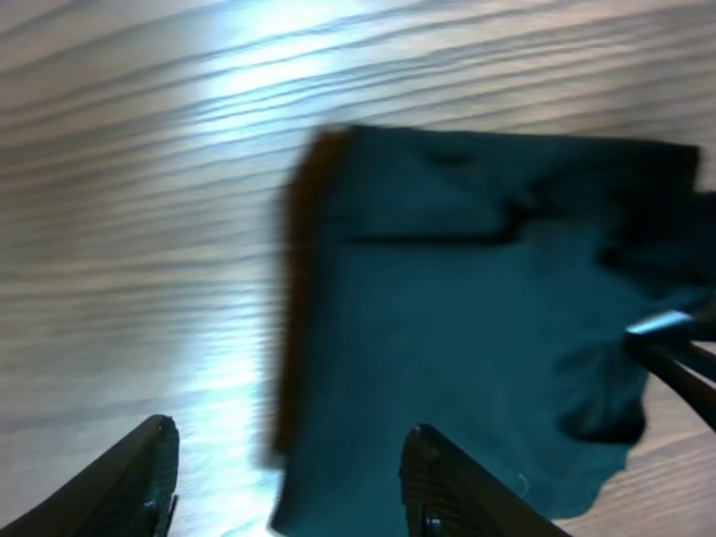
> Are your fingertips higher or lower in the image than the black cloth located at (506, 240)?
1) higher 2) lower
2
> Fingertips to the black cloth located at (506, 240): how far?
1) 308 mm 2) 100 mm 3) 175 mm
3
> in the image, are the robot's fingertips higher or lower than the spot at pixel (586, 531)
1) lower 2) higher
2
